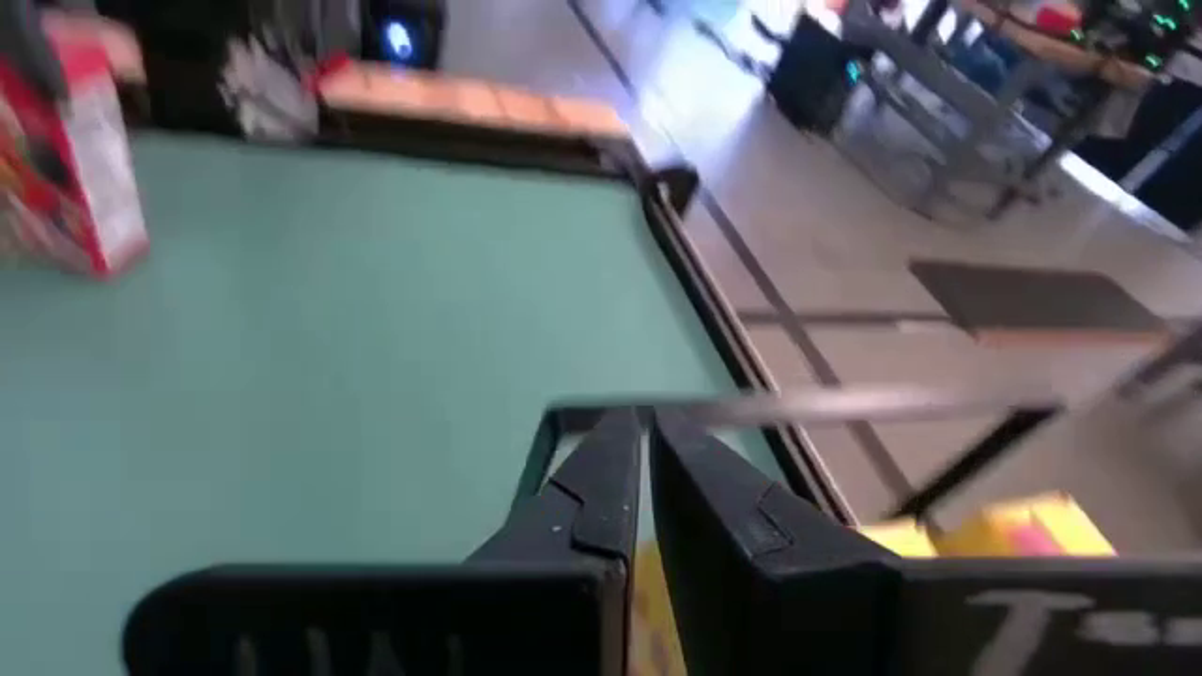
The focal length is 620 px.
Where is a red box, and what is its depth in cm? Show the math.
Location: (72, 224)
Edge pixels: (74, 44), (74, 269)
Apparent span = 269 − 44 = 225 px
Actual span ≈ 12.2 cm
Distance = focal length × actual span / apparent span = 620 × 12.2 / 225 = 33.6 cm
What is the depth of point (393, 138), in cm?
52.9
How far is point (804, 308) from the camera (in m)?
2.035
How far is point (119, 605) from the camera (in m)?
0.247
